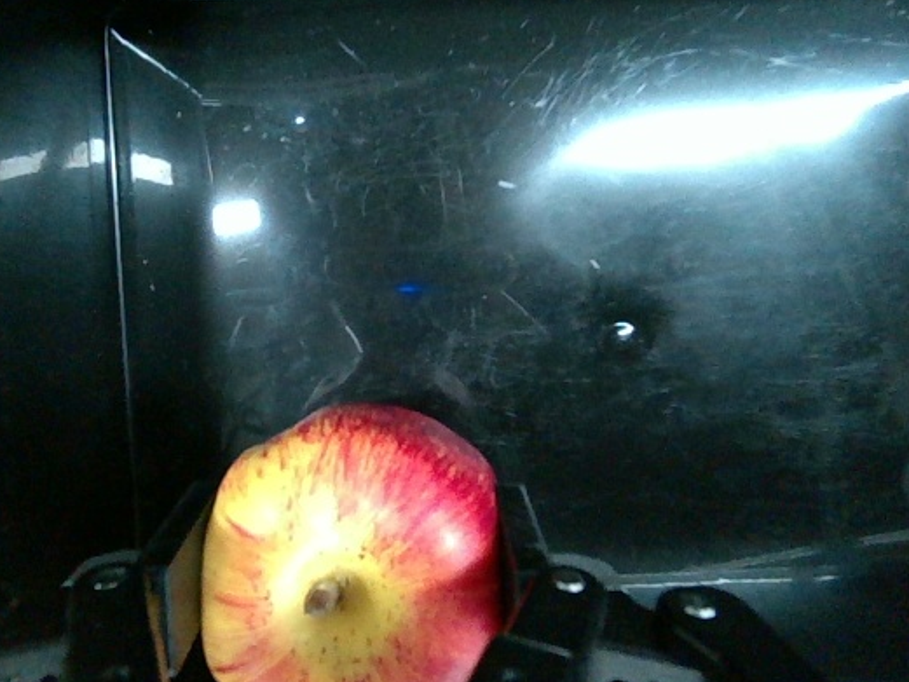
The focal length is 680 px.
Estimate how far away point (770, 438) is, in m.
0.193
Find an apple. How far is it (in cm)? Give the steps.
Position in the image: (353, 534)
Endpoints: (205, 552), (499, 552)
Apparent size = 499 - 205 = 294 px
Actual size: about 5.8 cm
Distance from the camera = focal length * actual size / apparent size = 680 * 5.8 / 294 = 13.4 cm
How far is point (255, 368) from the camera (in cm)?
20.2
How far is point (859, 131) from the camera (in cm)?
19.0
